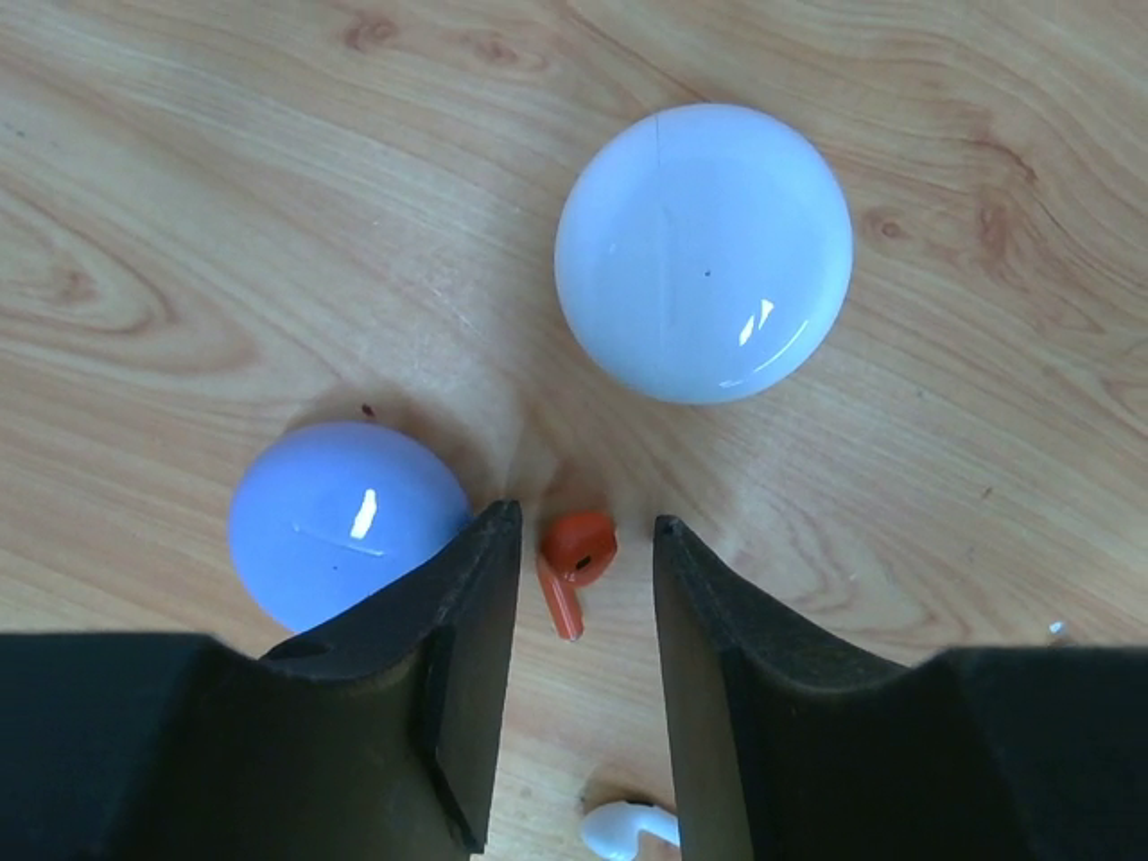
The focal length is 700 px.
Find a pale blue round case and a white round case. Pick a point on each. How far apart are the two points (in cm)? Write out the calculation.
Pale blue round case: at (332, 530), depth ≈ 13.2 cm
White round case: at (704, 252), depth ≈ 11.1 cm
Gap across the image ≈ 8.1 cm
Depth gap = 13.2 - 11.1 = 2.1 cm
Distance = sqrt(gap across the image^2 + depth gap^2) = sqrt(8.1^2 + 2.1^2) = 8.4 cm
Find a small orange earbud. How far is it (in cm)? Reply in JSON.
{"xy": [574, 567], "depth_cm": 15.0}
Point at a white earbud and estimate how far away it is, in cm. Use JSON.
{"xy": [628, 829], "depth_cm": 17.9}
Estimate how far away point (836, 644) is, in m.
0.079
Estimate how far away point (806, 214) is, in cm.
10.9
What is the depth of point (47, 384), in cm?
14.6
